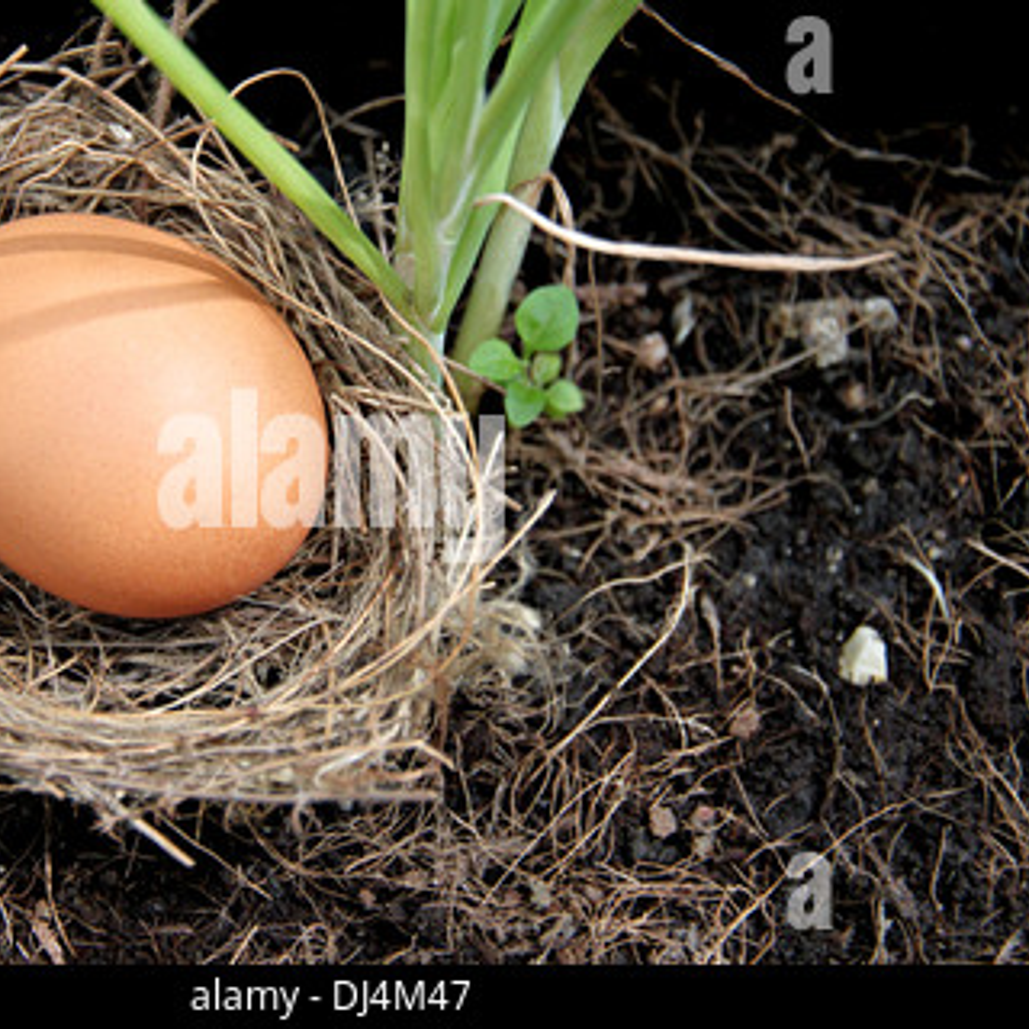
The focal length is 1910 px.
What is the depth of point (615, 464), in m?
0.271
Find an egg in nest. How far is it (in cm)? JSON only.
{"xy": [117, 413], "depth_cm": 22.7}
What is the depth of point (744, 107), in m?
0.283
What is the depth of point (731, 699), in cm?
26.0
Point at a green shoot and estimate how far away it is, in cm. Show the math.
Location: (535, 358)
Endpoints: (519, 426), (551, 287)
Size in pixels = sqrt((551 - 519)**2 + (426 - 287)**2) = 143 px
Actual size ~ 1.9 cm
Depth = focal length * actual size / size in pixels = 1910 * 1.9 / 143 = 25.4 cm
